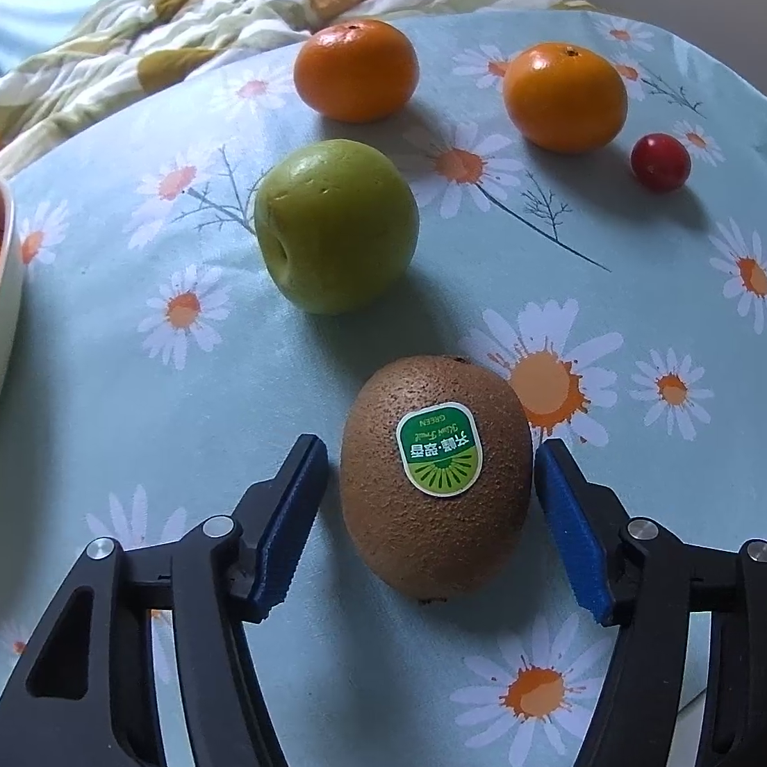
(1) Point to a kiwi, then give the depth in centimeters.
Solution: 436,474, 9.0 centimeters
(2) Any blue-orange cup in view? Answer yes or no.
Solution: no
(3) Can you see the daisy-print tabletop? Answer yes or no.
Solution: yes
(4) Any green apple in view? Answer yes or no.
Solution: yes
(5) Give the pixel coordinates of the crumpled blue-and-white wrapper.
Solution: no crumpled blue-and-white wrapper in this image
